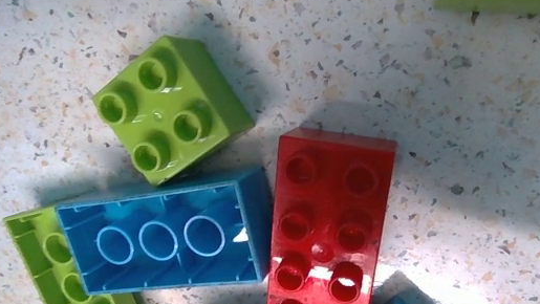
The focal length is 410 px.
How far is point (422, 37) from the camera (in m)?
0.114
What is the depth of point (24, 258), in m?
0.149
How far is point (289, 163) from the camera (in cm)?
11.1
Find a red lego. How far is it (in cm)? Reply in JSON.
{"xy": [335, 175], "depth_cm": 11.0}
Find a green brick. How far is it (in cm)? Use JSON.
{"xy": [171, 107], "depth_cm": 11.3}
